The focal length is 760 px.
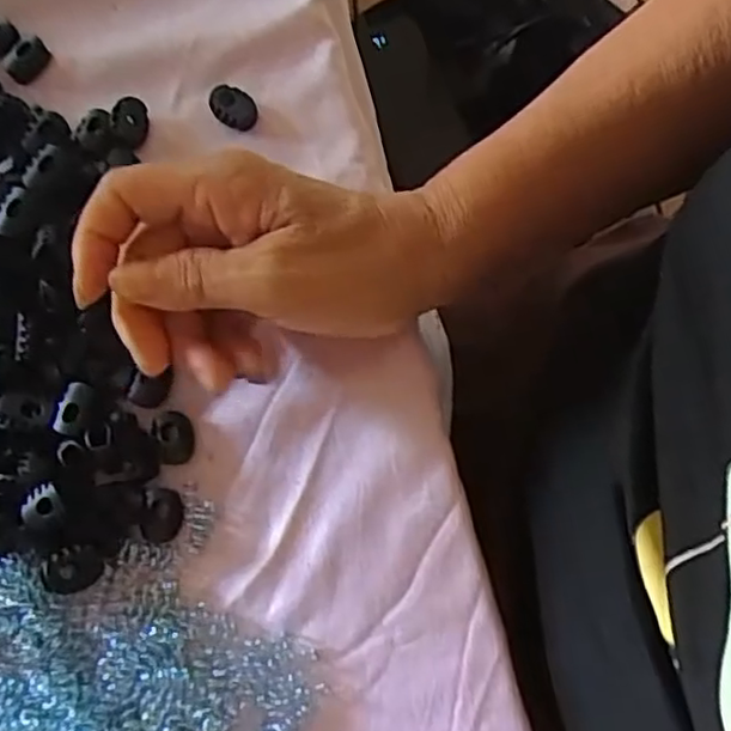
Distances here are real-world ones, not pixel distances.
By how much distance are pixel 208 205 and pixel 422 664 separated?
19.5 centimetres

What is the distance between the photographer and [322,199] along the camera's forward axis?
0.270m

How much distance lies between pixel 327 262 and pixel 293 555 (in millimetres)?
124

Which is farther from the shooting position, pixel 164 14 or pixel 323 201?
pixel 164 14

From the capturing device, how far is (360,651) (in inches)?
11.96

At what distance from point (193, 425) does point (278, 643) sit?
96 millimetres

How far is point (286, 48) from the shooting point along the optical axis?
1.166 ft

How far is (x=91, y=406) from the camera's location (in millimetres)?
311

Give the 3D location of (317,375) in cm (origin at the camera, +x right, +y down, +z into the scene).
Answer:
(-2.0, 0.4, 32.3)

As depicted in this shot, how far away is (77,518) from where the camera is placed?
29.9cm

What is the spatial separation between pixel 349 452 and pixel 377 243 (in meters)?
0.095

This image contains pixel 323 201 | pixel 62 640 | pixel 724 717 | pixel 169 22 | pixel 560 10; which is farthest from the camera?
pixel 560 10

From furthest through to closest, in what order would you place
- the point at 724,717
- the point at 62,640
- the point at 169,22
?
the point at 169,22 > the point at 62,640 > the point at 724,717

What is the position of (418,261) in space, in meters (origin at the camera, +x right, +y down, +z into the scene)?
(0.019, -0.038, 0.279)

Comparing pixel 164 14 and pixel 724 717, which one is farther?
pixel 164 14

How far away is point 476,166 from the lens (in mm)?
295

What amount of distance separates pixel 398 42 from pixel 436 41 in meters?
0.061

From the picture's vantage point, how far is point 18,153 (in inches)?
13.13

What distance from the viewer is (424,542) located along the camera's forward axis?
1.019 feet

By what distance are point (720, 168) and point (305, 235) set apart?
0.153 metres

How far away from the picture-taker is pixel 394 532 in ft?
1.021

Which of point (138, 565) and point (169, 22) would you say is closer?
point (138, 565)

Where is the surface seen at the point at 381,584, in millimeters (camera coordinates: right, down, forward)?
(6, 88, 306)
